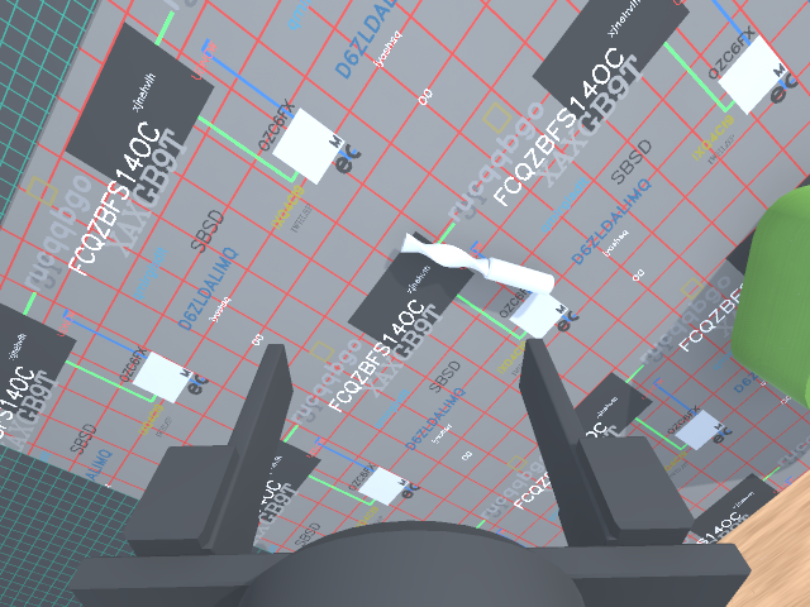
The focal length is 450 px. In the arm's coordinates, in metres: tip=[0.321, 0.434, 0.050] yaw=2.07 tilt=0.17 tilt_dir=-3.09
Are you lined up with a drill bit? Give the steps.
Drill bit: at (486, 266)
Where the gripper would land: (389, 268)
Error right in the image ≈ 0.051 m
Error up in the image ≈ 0.002 m
Image right, in the arm's axes = (cos(yaw), sin(yaw)) = (cos(2.07), sin(2.07)) = (-0.479, 0.878)
Image up, in the arm's axes = (-sin(yaw), cos(yaw)) = (-0.878, -0.479)
Move = error right × image right + error up × image up = 0.051 × (-0.479, 0.878) + 0.002 × (-0.878, -0.479) = (-0.026, 0.044) m
Goal = tip + move = (0.321, 0.434) + (-0.026, 0.044) = (0.295, 0.478) m
Distance to move = √((-0.026)² + 0.044²) = 0.051 m
Lined up (within 0.02 m)? 0.051 ≥ 0.02, so no
